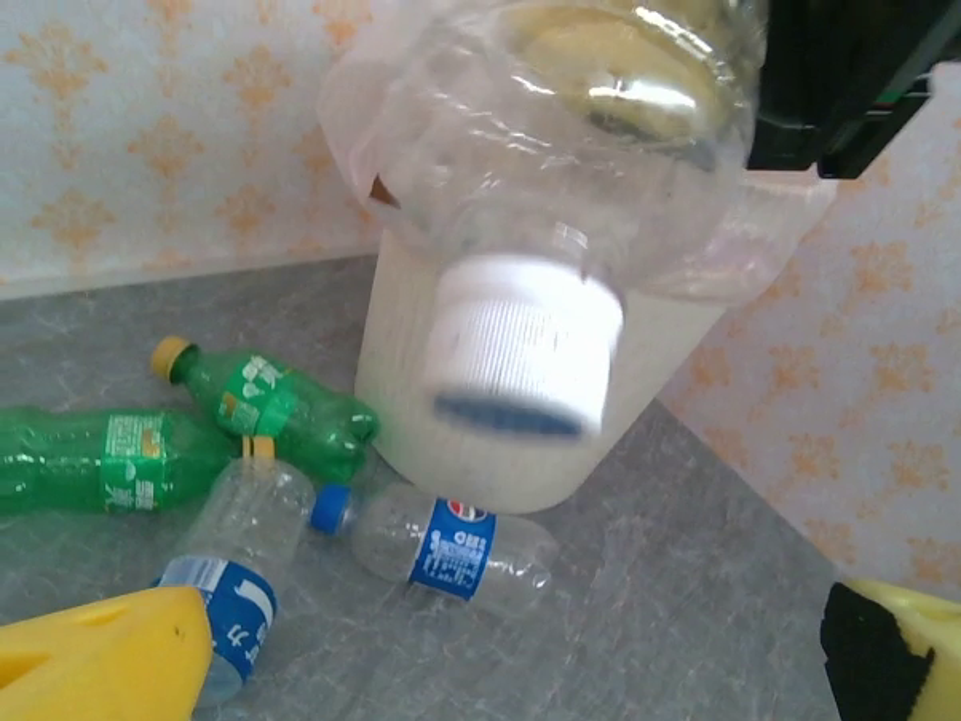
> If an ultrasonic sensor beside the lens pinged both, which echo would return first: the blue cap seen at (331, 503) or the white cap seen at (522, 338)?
The white cap.
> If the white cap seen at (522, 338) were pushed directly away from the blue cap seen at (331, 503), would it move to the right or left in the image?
Right.
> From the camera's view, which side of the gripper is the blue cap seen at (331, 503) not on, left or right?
Right.
